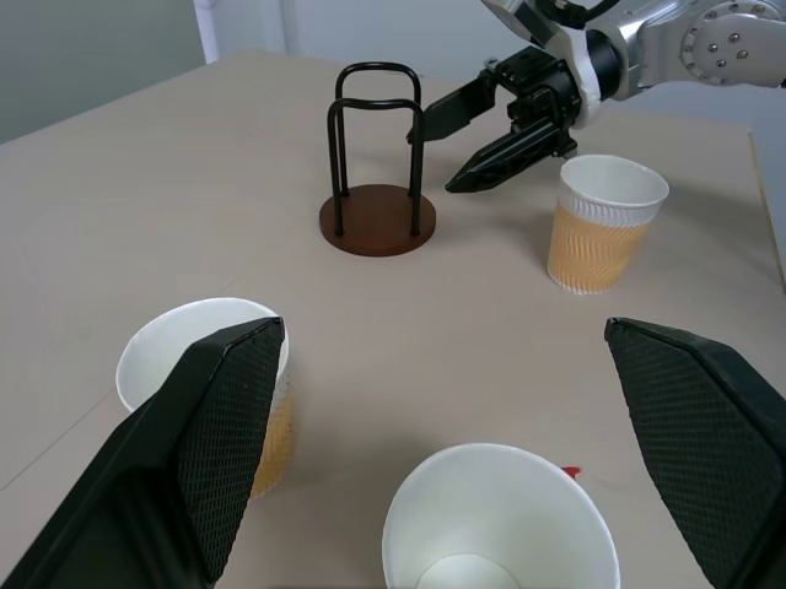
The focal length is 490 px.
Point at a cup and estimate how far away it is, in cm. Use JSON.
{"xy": [486, 515], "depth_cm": 20.1}
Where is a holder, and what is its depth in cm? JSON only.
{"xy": [370, 220], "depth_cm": 42.7}
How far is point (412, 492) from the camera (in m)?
0.18
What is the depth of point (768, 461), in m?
0.06
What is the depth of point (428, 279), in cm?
38.0
